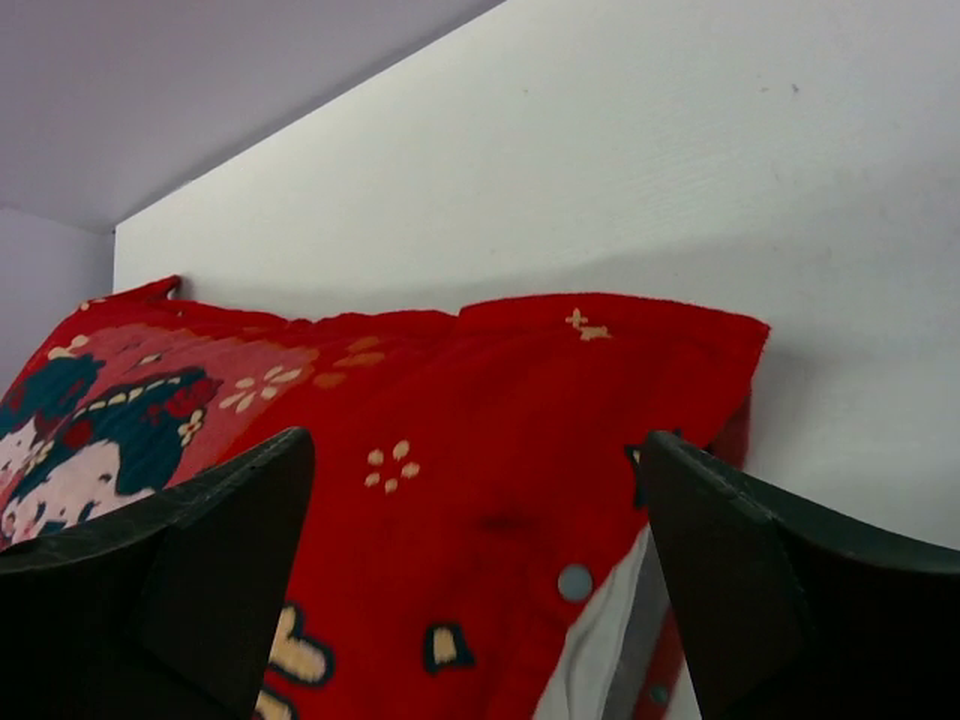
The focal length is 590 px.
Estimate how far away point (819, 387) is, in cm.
31.1
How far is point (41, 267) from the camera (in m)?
0.773
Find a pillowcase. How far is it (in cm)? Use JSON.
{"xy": [477, 501], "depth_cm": 22.6}
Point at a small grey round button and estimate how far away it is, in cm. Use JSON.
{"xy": [575, 584], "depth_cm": 21.7}
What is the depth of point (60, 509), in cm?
33.3
